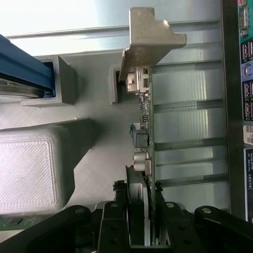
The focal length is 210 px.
> From the point at x=4, y=142, how far is the point at x=62, y=136 (centimeters)? Digits only.
2
> Can you tell how far the point at x=123, y=225 is from the camera (centimeters)? Digits only.
8
> quick q: the point at x=4, y=142 under 10cm from the cam?
yes
> Let me know the depth of the point at x=120, y=98. (in centimeters) Digits only.
19
> Which is the far one, the point at x=22, y=198 or the point at x=210, y=54?
point at x=210, y=54
> Report the point-to-point distance between the point at x=38, y=80 and the point at x=210, y=54. (in centimeters) Digits only.
17
